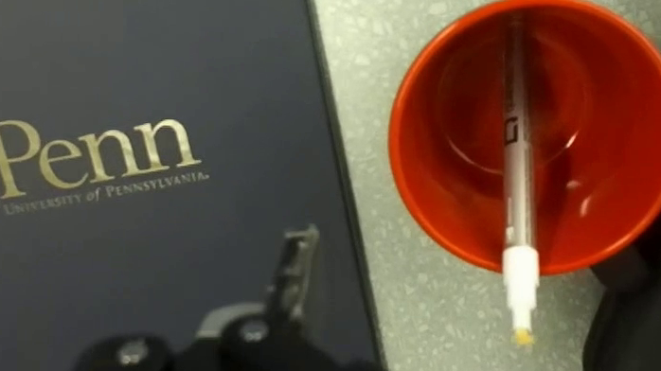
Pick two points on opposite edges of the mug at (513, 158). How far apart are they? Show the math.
True size ≈ 8.8 cm
Opposite edges: (432, 239), (641, 33)
Apparent size = √((641 − 432)² + (239 − 33)²) = 293 px
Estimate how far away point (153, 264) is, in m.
0.317
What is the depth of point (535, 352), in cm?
32.6
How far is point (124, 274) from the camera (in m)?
0.318
